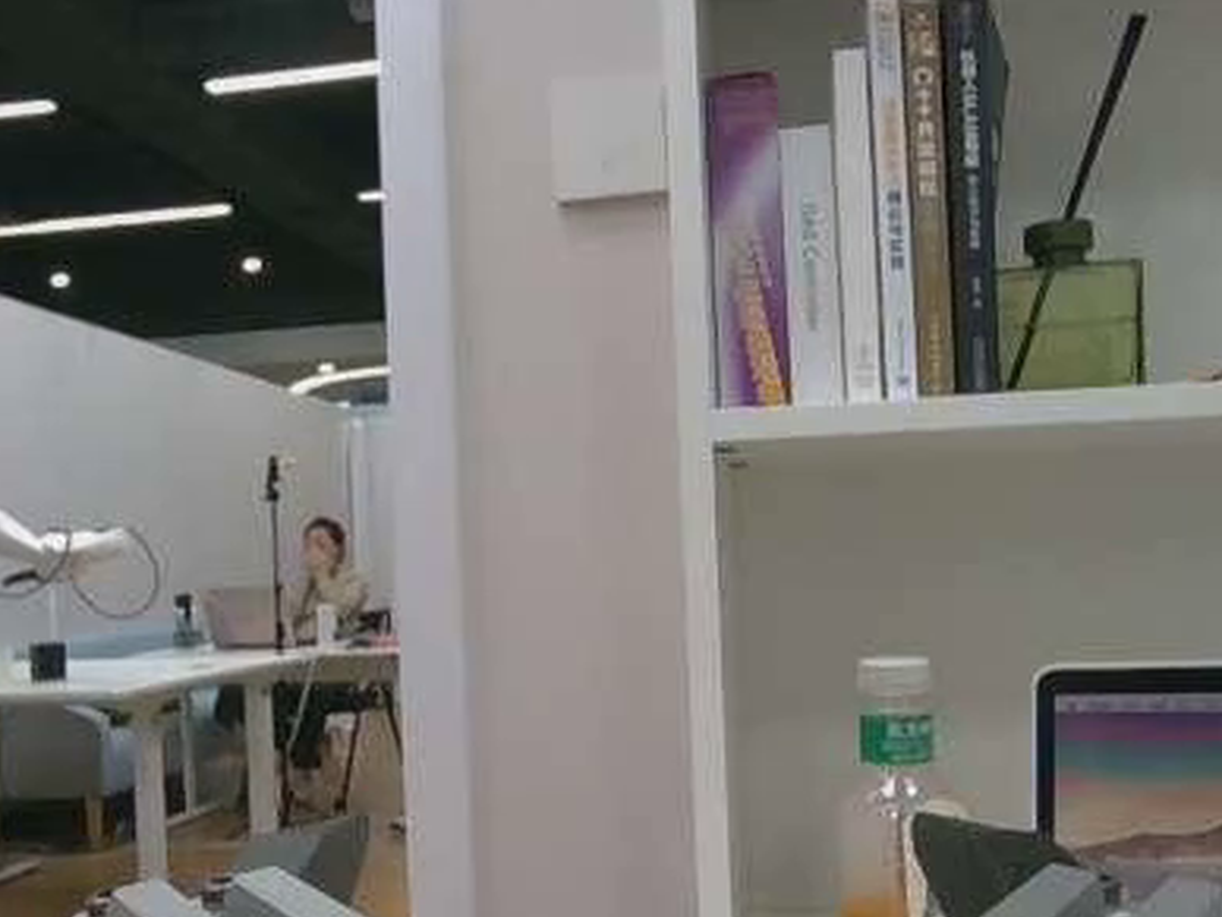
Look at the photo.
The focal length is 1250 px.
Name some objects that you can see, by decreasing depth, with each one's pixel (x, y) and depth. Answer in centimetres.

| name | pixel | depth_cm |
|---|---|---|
| silver laptop | [234, 616] | 460.1 |
| book | [744, 168] | 73.2 |
| book | [807, 162] | 72.5 |
| book | [855, 174] | 71.5 |

